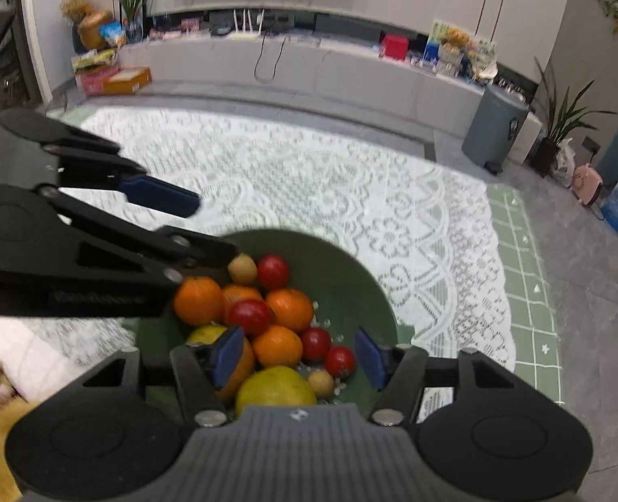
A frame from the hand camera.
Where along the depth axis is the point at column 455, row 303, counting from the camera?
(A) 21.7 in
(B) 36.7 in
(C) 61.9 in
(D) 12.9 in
D
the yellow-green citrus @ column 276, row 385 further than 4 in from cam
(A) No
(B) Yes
B
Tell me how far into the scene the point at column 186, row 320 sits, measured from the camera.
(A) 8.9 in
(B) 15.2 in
A
